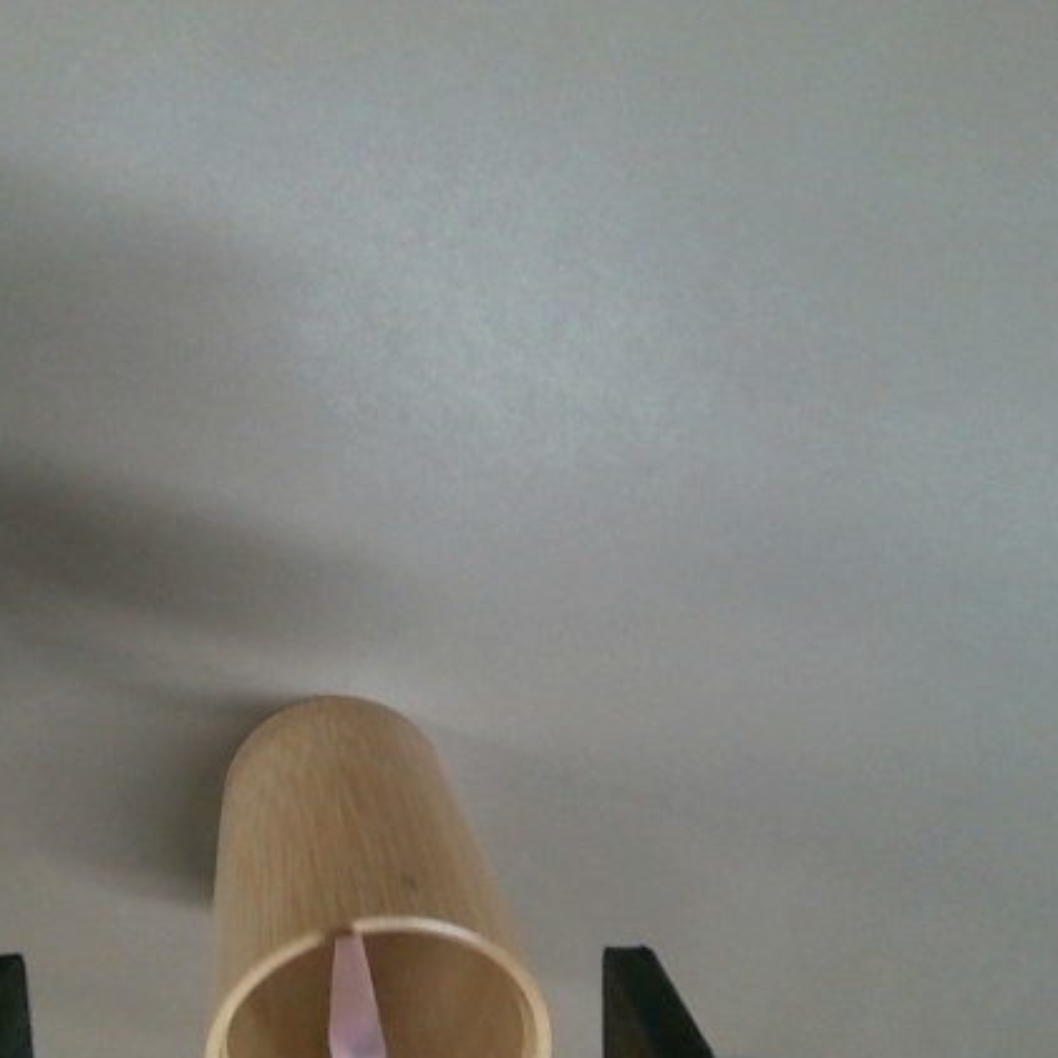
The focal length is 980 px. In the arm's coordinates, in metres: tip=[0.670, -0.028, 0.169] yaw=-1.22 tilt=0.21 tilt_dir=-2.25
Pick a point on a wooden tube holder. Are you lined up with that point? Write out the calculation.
Wooden tube holder: at (346, 837)
Going straight down, the gripper lands at: (289, 647)
Offset right in the image ≈ 0.011 m
Offset up in the image ≈ -0.023 m
Image right, in the arm's axes = (cos(yaw), sin(yaw)) = (cos(-1.22), sin(-1.22)) = (0.344, -0.939)
Image up, in the arm's axes = (-sin(yaw), cos(yaw)) = (0.939, 0.344)
Move = offset right · image right + offset up · image up = 0.011 · (0.344, -0.939) + (-0.023) · (0.939, 0.344) = (-0.018, -0.018) m
Target = tip + move = (0.670, -0.028) + (-0.018, -0.018) = (0.652, -0.046) m
Length of the move = √((-0.018)² + (-0.018)²) = 0.025 m
Lined up (within 0.02 m)? 0.025 ≥ 0.02, so no
